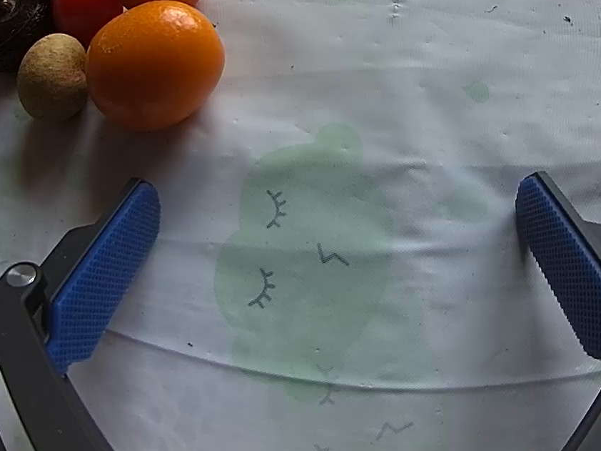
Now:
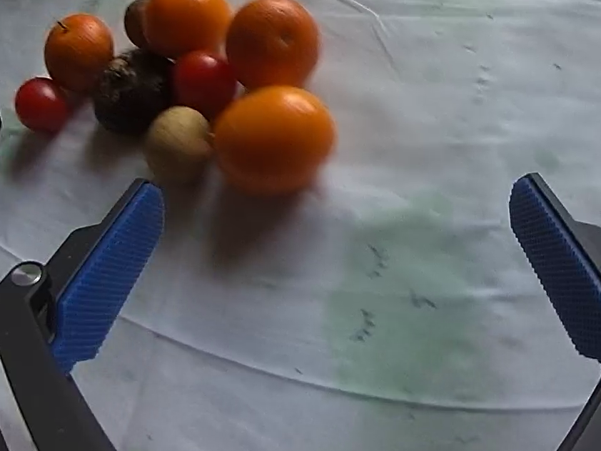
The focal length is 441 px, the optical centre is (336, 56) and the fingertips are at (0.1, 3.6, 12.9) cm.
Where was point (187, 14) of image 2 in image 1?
out of view
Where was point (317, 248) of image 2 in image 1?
[204, 193]
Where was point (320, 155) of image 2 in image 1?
[205, 80]
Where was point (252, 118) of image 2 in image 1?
[126, 36]
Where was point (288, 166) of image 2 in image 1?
[168, 92]
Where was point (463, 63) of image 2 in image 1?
out of view
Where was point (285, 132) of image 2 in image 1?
[163, 52]
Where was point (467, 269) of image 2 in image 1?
[384, 217]
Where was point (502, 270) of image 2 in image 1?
[428, 218]
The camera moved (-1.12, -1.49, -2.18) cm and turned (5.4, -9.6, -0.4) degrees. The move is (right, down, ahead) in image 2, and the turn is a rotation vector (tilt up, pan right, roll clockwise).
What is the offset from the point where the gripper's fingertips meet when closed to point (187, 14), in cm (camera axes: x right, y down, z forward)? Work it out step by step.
In image 1: out of view, so can't triangulate
Estimated depth: about 17.8 cm
Right of the camera: about -6.3 cm
Down from the camera: about -1.8 cm
From the fingertips = (right, down, depth) - fingertips = (-6.3, -1.8, 17.8) - (0.1, 3.6, 12.9) = (-6.4, -5.4, 4.9) cm
If I closed now, would that point be between the fingertips? no
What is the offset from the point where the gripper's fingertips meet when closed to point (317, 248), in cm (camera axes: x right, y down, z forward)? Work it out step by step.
In image 1: (204, 193)
Lens distortion: too large to triangulate
Estimated depth: about 13.6 cm
Right of the camera: about -0.6 cm
Down from the camera: about 6.4 cm
From the fingertips = (right, down, depth) - fingertips = (-0.6, 6.4, 13.6) - (0.1, 3.6, 12.9) = (-0.7, 2.8, 0.7) cm
If I closed now, would that point be between the fingertips? no
